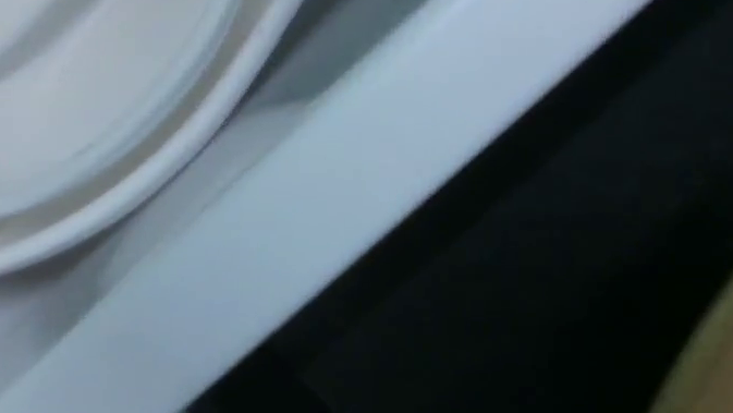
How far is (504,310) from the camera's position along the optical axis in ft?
0.625

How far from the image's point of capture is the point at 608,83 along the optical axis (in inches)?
7.18

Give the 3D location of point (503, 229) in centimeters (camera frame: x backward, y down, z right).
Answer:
(-18.8, 0.4, 2.6)

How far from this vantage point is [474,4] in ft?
0.304

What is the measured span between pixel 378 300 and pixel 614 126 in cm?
5.5

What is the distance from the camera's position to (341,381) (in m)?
0.195

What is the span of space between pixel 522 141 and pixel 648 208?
2.6 centimetres

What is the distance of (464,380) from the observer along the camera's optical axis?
193 millimetres

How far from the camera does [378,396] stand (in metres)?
0.195

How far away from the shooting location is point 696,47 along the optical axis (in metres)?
0.180

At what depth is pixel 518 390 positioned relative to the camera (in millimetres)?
192

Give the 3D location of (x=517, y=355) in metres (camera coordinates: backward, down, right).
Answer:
(-0.191, 0.029, 0.029)

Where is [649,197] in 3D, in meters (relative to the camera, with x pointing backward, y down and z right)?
(-0.185, -0.001, 0.052)

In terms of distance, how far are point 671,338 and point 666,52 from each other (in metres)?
0.053

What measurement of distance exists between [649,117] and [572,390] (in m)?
0.054

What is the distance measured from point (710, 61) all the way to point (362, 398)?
0.090 meters

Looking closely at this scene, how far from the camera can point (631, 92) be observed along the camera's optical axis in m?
0.182
